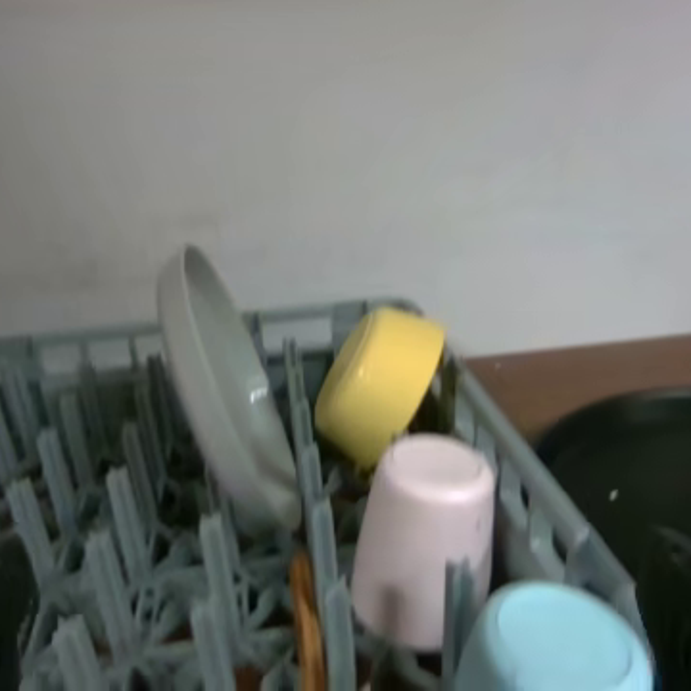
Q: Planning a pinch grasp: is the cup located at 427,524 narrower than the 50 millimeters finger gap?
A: no
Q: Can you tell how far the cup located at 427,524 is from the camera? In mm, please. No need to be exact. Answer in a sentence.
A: Its depth is about 288 millimeters.
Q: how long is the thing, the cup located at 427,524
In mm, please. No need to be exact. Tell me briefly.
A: Estimated 104 millimeters.
